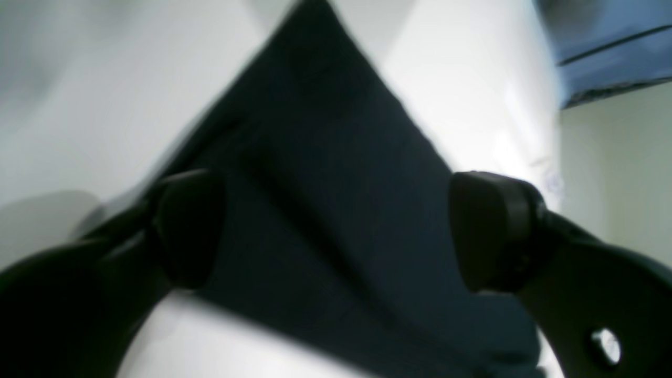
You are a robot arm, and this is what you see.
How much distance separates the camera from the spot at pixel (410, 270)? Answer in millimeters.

Roughly 301mm.

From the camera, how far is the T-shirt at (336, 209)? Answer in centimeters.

Roughly 25.2cm.

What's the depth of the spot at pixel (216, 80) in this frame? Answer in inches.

Roughly 8.2in.

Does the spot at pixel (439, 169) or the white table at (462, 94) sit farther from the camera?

The white table at (462, 94).

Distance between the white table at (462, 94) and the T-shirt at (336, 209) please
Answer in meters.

Roughly 0.318m.

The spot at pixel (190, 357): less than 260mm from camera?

Yes.

